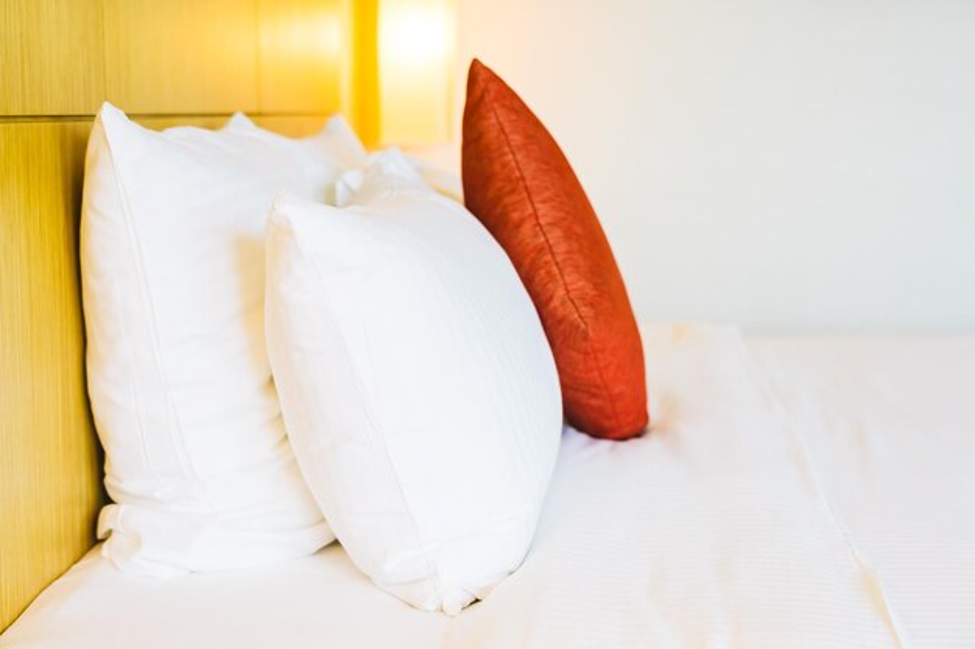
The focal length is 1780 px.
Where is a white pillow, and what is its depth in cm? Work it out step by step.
Location: (189, 347)
Endpoints: (175, 128), (207, 567)
Apparent size = sqrt((207 - 175)^2 + (567 - 128)^2) = 440 px
Actual size: about 41.9 cm
Depth = focal length * actual size / apparent size = 1780 * 41.9 / 440 = 169.5 cm
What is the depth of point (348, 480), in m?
1.629
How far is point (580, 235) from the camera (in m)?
2.029
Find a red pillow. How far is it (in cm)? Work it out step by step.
Location: (556, 256)
Endpoints: (472, 63), (631, 436)
Apparent size = sqrt((631 - 472)^2 + (436 - 63)^2) = 405 px
Actual size: about 46.2 cm
Depth = focal length * actual size / apparent size = 1780 * 46.2 / 405 = 203.1 cm
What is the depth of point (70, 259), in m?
1.695
